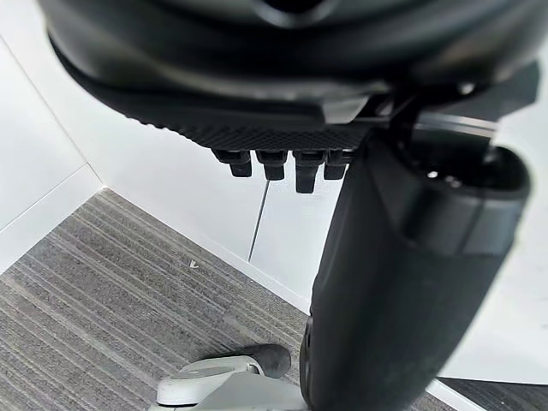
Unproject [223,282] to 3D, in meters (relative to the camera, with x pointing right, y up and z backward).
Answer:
(-0.148, -0.153, -0.609)

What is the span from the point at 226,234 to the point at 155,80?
433mm

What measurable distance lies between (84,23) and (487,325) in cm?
37.7

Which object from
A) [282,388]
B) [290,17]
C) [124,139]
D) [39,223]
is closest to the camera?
[290,17]

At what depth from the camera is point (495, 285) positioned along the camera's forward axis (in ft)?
0.739

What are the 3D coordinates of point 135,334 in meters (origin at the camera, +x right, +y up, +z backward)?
(-0.310, -0.242, -0.530)

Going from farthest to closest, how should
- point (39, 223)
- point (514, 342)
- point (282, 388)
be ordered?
1. point (39, 223)
2. point (514, 342)
3. point (282, 388)

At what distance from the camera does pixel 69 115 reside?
409 mm

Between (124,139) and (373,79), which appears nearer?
(373,79)

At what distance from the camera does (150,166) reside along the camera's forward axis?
0.408 m

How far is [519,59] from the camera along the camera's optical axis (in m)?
0.043

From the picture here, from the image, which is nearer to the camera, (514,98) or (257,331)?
(514,98)

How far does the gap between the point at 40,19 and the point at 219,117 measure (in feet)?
1.187

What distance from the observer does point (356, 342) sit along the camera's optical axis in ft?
0.165

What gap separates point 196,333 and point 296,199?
0.439 metres

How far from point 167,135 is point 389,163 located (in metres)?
0.322

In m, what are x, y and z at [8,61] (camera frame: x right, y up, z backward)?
(-0.391, 0.222, -0.343)

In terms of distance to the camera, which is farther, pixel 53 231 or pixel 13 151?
pixel 53 231

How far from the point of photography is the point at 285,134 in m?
0.064

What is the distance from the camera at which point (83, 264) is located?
1.855 feet

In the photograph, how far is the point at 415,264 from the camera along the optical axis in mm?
39

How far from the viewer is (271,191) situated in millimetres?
288

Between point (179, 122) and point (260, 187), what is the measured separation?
233 millimetres
